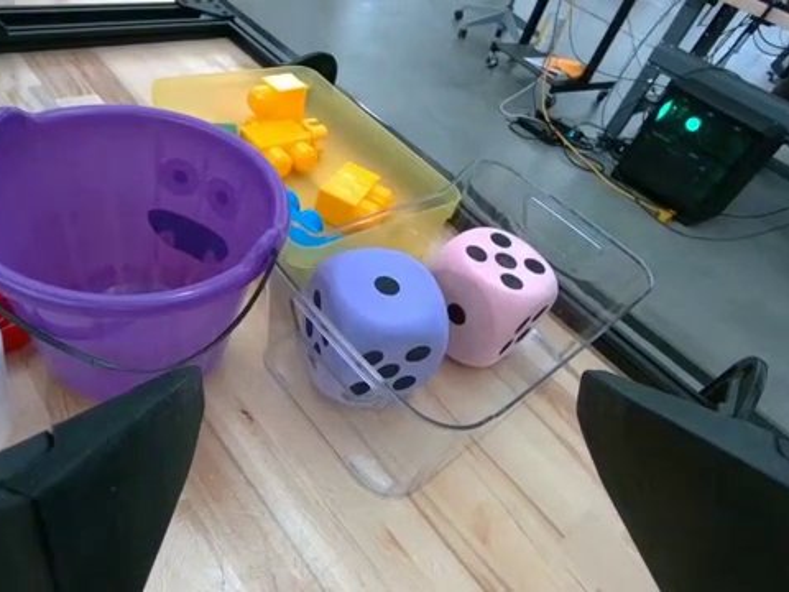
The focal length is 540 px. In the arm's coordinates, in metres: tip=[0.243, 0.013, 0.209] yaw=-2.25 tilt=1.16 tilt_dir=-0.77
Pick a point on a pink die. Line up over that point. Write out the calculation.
Pink die: at (500, 295)
Spot straight below the gripper: below the picture
Gap right in the picture ~ 0.131 m
Gap up in the picture ~ 0.202 m
Picture right, in the arm's axes = (cos(yaw), sin(yaw)) = (cos(-2.25), sin(-2.25)) = (-0.628, -0.778)
Picture up, in the arm's axes = (-sin(yaw), cos(yaw)) = (0.778, -0.628)
Move = gap right * picture right + gap up * picture up = 0.131 * (-0.628, -0.778) + 0.202 * (0.778, -0.628) = (0.075, -0.229) m
Target = tip + move = (0.243, 0.013) + (0.075, -0.229) = (0.318, -0.216) m
Length of the move = sqrt(0.075**2 + (-0.229)**2) = 0.241 m
Lined up to begin with (within 0.02 m)? 0.241 >= 0.02, so no
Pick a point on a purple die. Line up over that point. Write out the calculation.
Purple die: at (377, 321)
Spot straight below the gripper: below the picture
Gap right in the picture ~ 0.039 m
Gap up in the picture ~ 0.155 m
Picture right, in the arm's axes = (cos(yaw), sin(yaw)) = (cos(-2.25), sin(-2.25)) = (-0.628, -0.778)
Picture up, in the arm's axes = (-sin(yaw), cos(yaw)) = (0.778, -0.628)
Move = gap right * picture right + gap up * picture up = 0.039 * (-0.628, -0.778) + 0.155 * (0.778, -0.628) = (0.096, -0.128) m
Target = tip + move = (0.243, 0.013) + (0.096, -0.128) = (0.339, -0.115) m
Length of the move = sqrt(0.096**2 + (-0.128)**2) = 0.160 m
Lined up to begin with (within 0.02 m)? 0.160 >= 0.02, so no
